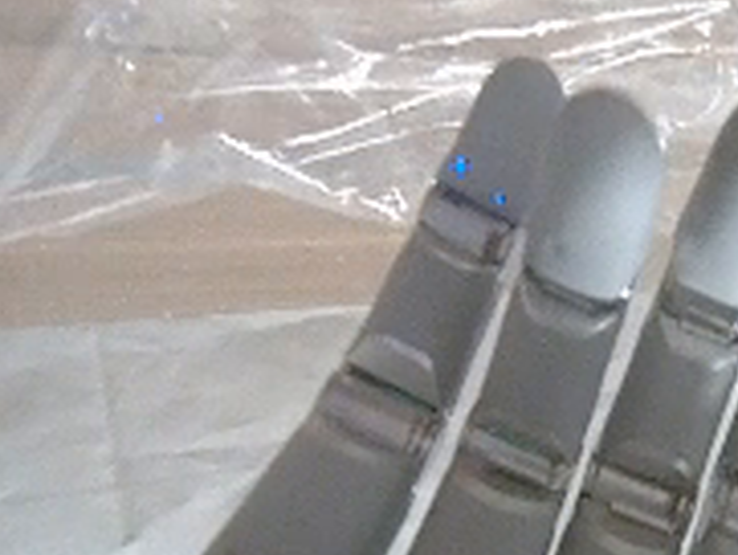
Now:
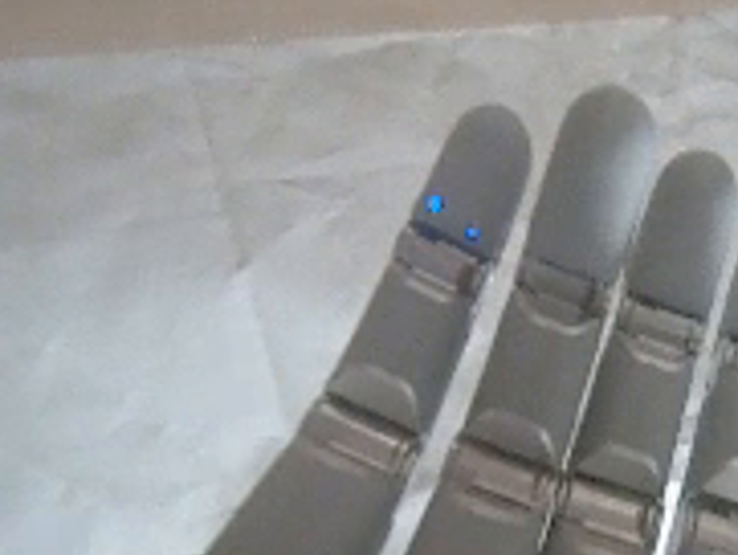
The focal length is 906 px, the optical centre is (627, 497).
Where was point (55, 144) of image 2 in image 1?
out of view
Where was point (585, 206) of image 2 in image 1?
moved
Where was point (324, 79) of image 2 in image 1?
[240, 352]
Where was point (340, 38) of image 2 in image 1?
[262, 313]
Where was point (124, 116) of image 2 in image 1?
[17, 391]
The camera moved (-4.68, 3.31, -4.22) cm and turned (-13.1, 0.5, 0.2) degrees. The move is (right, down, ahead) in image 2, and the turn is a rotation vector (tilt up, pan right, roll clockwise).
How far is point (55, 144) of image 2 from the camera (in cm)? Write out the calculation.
Match in image 1: out of view, so can't triangulate
Depth ≈ 45.1 cm
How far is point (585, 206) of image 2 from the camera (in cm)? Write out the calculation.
Match in image 1: it moved, so can't triangulate
Depth ≈ 12.0 cm
